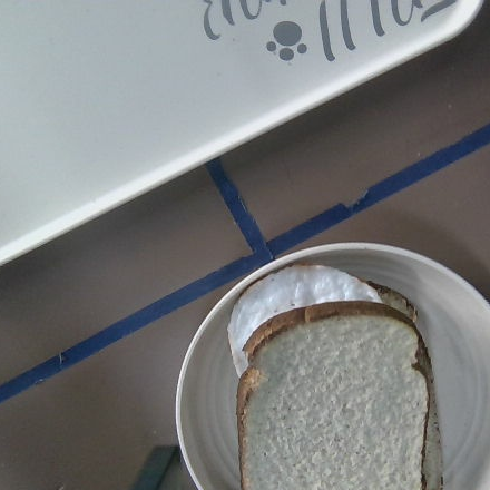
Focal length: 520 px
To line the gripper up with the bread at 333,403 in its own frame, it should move 1 centimetre right and 3 centimetres down.
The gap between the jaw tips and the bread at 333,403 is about 12 centimetres.
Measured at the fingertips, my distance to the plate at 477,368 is 17 centimetres.
